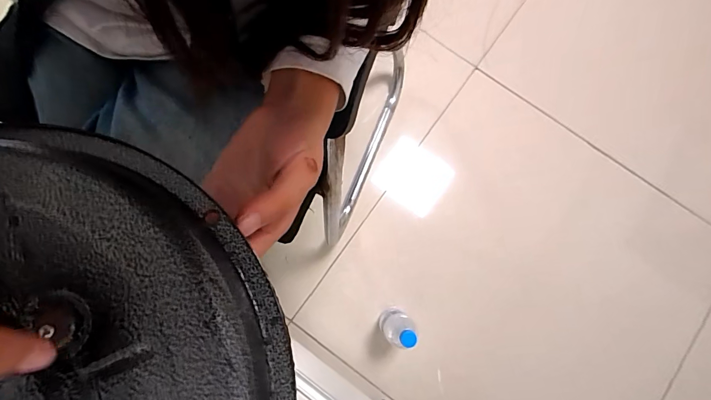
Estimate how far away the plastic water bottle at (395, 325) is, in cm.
77.7
